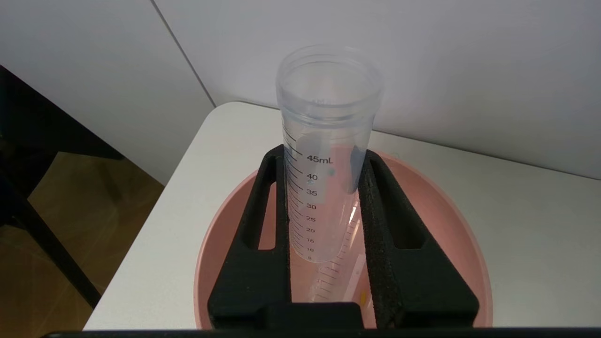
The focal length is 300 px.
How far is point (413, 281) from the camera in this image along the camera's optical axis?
0.07 meters

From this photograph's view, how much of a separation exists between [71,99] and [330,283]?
1.723ft

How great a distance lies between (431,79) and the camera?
20.4 cm

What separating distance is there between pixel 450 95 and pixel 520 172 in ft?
0.31

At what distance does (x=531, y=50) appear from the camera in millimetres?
163

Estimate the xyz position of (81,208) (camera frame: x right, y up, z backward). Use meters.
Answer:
(-0.885, -0.172, -1.233)

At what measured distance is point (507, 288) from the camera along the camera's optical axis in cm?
20.6

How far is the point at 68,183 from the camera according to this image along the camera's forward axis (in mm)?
1305

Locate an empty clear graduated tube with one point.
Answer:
[323, 141]

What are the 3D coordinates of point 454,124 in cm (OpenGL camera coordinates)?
(12.2, 3.3, -23.4)

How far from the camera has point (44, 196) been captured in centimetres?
129.8

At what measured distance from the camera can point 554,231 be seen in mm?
217

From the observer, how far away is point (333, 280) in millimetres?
215

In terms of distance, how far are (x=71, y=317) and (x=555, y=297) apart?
4.289ft

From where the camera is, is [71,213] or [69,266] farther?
[71,213]

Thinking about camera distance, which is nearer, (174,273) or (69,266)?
(174,273)

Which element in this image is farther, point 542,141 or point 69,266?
point 69,266

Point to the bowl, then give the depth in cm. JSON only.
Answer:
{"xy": [437, 216], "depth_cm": 17.3}

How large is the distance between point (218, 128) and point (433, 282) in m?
0.27
